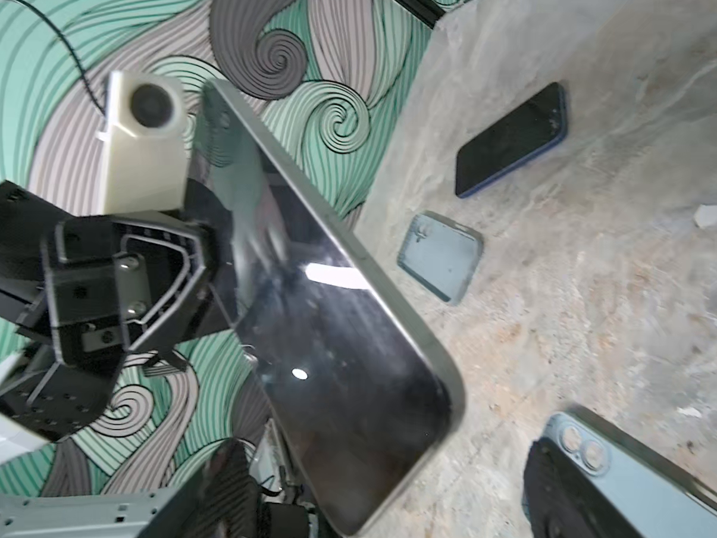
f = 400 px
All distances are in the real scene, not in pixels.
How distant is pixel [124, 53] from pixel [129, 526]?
23.4 inches.
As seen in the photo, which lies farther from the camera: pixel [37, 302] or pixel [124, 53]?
Pixel [124, 53].
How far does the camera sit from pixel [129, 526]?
16.7 inches.
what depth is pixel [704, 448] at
8.4 inches.
